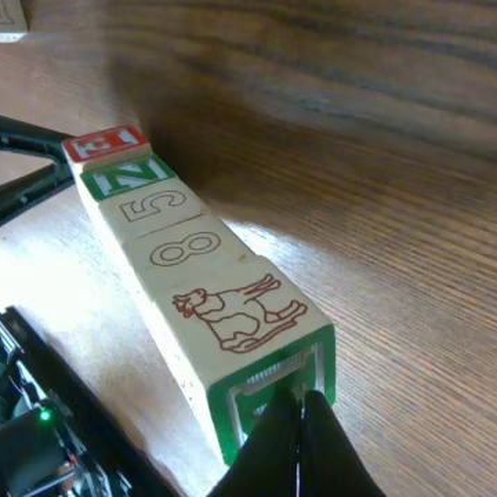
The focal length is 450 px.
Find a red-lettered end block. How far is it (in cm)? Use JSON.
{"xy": [98, 149], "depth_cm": 17.4}
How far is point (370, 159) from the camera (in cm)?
12.3
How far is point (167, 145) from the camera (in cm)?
19.0
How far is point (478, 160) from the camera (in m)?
0.103
